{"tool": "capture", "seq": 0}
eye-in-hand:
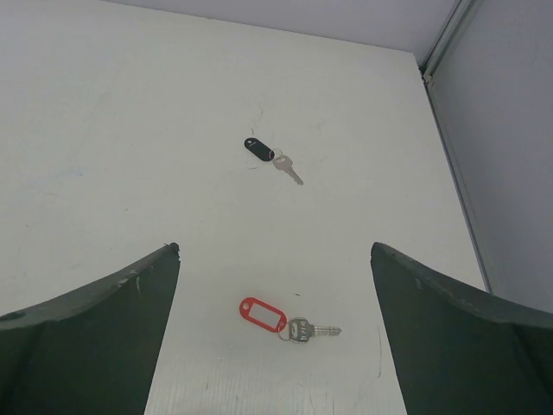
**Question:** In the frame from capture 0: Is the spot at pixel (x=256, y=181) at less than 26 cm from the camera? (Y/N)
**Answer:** N

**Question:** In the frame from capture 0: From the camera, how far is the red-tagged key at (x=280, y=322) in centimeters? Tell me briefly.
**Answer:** 32.7 cm, roughly.

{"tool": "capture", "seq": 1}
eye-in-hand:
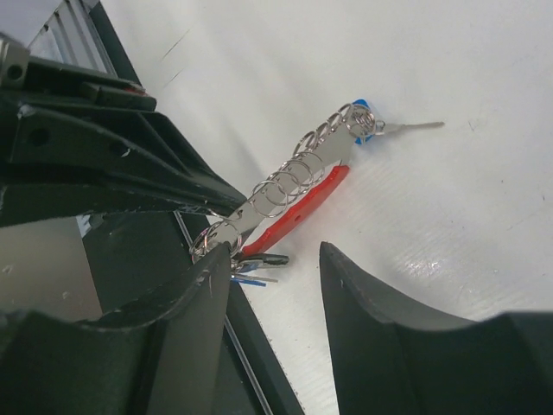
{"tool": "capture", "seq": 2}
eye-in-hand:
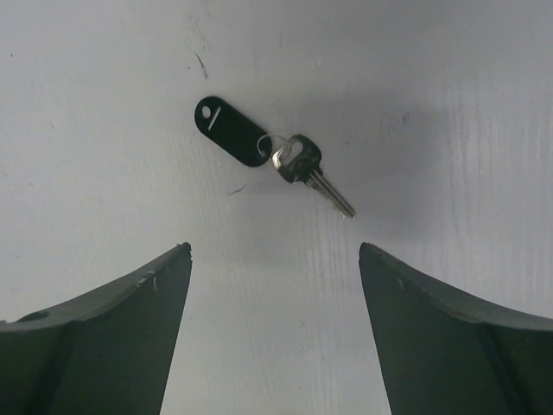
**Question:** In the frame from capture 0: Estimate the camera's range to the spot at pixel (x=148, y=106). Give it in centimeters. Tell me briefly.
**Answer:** 47.3 cm.

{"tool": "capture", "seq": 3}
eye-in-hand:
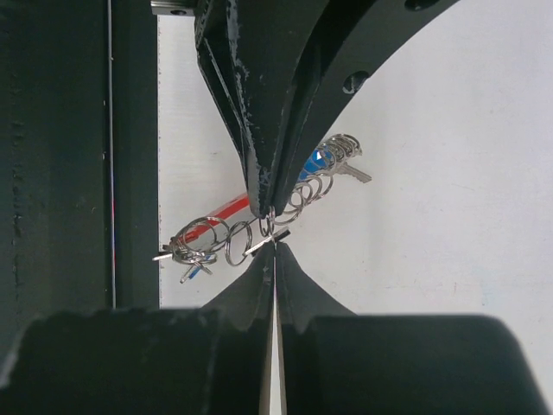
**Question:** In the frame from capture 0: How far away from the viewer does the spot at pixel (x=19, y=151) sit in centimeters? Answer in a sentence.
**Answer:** That's 40.1 cm.

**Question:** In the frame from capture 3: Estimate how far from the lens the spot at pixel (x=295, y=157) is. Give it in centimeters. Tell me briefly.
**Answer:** 13.1 cm.

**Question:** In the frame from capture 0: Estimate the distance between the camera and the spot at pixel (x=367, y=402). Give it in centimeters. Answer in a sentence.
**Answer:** The depth is 30.2 cm.

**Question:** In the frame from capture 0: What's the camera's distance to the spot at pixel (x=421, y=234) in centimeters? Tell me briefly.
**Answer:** 41.4 cm, roughly.

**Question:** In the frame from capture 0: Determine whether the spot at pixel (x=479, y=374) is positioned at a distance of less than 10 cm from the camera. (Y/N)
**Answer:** Y

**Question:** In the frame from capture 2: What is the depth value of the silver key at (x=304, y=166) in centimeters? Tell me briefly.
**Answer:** 17.7 cm, roughly.

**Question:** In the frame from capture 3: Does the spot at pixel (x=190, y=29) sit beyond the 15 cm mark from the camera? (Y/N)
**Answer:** Y

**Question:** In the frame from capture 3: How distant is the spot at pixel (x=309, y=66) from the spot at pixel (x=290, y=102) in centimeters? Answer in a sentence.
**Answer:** I get 1.3 cm.

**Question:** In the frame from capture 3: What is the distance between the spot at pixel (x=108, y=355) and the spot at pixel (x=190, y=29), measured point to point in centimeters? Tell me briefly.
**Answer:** Best guess: 28.9 cm.

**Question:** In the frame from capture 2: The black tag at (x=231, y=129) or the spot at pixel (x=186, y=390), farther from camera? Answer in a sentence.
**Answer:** The spot at pixel (x=186, y=390) lies farther out.

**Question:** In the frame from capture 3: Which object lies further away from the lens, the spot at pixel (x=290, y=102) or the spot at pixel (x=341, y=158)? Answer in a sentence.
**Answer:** The spot at pixel (x=341, y=158) is more distant.

